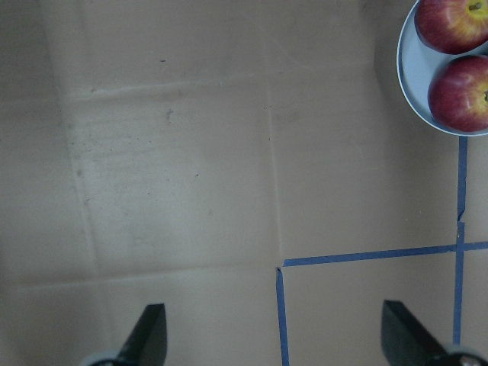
Q1. Distance from the jaw tips to the apple @ (458, 89) along the approach axis in mm? Roughly is fine. Reply in plain English.
A1. Looks like 210mm.

Q2. How far do I need to slide sideways to line up with the apple @ (458, 89) in mm? Roughly is fine. Reply in plain English.
A2. 200mm to the right or so.

